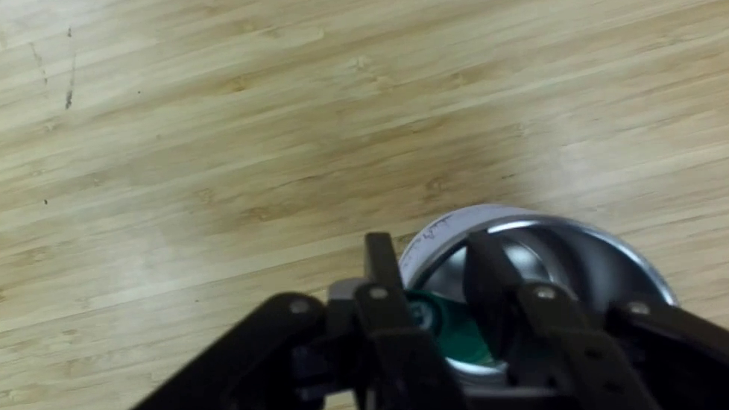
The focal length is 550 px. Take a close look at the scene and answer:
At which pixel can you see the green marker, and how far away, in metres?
(461, 338), 0.164 metres

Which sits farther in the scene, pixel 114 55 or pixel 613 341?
pixel 114 55

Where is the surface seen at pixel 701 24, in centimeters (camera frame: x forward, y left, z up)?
(24.4, -14.5, 7.8)

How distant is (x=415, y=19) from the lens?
0.25 m

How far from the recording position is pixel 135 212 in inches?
10.38

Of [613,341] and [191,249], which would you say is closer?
[613,341]

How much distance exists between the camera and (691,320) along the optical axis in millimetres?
121

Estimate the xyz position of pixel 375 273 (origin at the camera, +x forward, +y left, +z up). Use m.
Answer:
(0.140, -0.003, -0.018)

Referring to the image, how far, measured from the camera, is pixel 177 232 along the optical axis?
26.3 cm

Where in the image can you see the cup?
(453, 226)

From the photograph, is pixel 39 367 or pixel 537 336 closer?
pixel 537 336

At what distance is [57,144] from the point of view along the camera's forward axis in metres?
0.27

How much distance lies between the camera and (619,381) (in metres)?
0.09

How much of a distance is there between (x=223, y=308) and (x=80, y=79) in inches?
5.25

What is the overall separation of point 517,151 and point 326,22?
106 millimetres

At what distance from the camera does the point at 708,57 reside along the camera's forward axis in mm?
245

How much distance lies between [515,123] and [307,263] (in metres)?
0.12

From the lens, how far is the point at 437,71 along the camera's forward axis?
0.827 ft

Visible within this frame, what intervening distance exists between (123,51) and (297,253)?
0.13m
